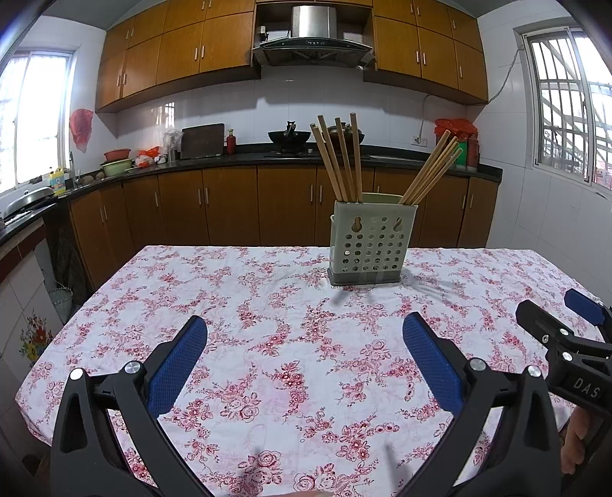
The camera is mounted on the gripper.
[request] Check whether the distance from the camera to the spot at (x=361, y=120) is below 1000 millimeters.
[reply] No.
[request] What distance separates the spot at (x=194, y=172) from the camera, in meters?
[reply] 1.385 meters.
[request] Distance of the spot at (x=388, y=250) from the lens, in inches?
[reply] 14.6 inches.
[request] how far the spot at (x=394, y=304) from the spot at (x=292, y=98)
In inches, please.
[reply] 75.3 inches.
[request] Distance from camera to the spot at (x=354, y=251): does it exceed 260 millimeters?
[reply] Yes.
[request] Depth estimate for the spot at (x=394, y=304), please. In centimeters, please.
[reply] 33.7 centimeters.
